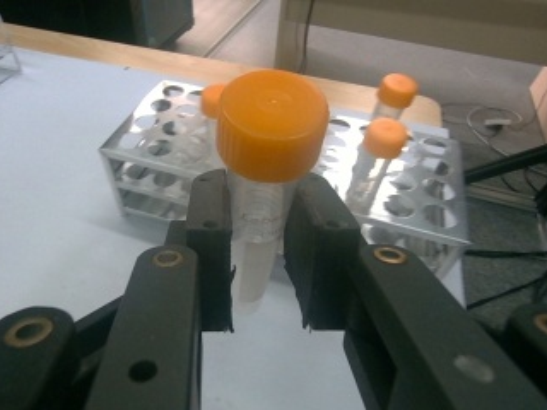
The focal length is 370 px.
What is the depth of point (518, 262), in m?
1.125
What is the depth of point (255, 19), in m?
2.381
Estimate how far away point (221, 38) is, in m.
2.153
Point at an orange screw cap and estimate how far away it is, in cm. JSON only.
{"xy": [274, 106], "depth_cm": 6.1}
